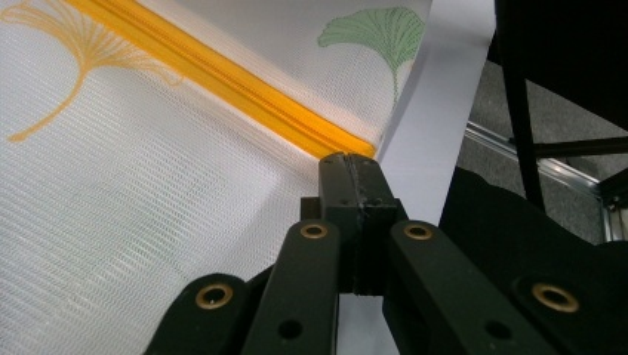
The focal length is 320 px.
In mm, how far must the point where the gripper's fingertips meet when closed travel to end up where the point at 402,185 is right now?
25

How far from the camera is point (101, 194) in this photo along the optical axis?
0.095m

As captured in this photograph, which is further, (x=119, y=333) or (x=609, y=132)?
(x=609, y=132)

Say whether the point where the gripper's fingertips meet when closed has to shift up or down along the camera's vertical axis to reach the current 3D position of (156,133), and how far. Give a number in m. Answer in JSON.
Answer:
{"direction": "up", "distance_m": 0.022}

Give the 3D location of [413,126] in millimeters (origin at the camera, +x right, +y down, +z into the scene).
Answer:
(43, -22, 137)

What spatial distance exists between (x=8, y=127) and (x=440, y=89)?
16.5 cm

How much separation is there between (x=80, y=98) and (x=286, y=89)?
2.84 inches

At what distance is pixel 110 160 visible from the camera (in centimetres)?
10.1

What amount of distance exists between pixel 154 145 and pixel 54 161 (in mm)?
28

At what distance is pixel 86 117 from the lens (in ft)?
0.347

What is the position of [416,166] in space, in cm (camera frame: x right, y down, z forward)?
(4.1, -0.5, 12.7)

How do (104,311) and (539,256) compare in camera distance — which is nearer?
(104,311)

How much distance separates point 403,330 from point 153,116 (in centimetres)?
10.3

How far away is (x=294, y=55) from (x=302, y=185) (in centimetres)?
6.3

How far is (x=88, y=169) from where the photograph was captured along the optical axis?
3.84 inches

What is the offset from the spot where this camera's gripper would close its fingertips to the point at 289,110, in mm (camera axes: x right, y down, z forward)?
(-19, -34, 11)

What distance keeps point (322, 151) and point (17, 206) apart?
0.297ft

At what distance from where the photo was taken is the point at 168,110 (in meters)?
0.114

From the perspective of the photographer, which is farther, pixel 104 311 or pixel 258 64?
pixel 258 64

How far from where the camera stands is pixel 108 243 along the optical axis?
0.089 metres

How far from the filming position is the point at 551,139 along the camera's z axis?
1.185 metres

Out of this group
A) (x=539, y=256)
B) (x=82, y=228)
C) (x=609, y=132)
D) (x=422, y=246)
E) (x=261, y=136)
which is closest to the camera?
(x=422, y=246)

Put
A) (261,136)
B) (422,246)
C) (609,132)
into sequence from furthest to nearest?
(609,132) > (261,136) > (422,246)

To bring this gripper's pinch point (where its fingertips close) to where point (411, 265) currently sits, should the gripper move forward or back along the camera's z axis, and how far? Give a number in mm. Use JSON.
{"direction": "back", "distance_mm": 53}

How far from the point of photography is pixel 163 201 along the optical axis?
0.098m

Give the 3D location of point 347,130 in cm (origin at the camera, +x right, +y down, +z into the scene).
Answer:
(1.3, -1.8, 12.6)

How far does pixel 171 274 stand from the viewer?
0.088 m
